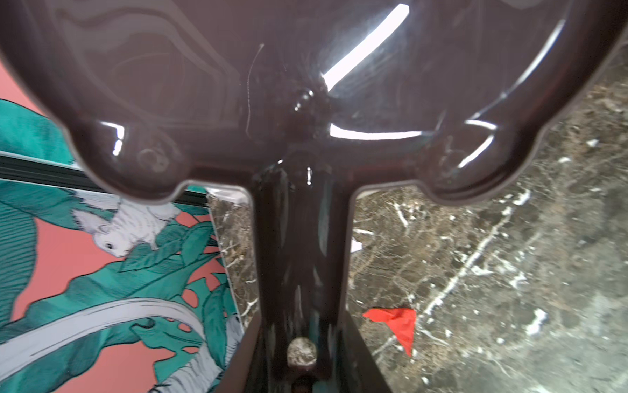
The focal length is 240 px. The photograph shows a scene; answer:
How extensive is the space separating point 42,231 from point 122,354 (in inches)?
10.54

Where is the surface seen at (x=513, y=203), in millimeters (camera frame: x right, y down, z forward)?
(254, 8, 316)

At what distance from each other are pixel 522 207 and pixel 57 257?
2.464ft

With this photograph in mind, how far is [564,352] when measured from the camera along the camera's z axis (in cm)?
27.6

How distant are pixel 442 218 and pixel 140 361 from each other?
1.855 ft

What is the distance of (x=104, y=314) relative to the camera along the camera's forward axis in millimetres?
419

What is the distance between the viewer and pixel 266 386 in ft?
0.215

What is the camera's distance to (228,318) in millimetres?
599

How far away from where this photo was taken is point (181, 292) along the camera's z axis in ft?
1.795

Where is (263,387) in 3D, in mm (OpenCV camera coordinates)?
(-14, 47, 63)

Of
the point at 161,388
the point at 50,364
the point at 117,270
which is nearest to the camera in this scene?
the point at 50,364

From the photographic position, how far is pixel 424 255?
36.4cm

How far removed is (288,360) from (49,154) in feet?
2.259

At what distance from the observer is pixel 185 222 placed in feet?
2.225

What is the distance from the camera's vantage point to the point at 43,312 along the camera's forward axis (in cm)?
36.3

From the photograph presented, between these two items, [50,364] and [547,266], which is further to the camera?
[50,364]

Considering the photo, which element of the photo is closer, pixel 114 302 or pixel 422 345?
pixel 422 345

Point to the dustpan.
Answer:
(300, 76)
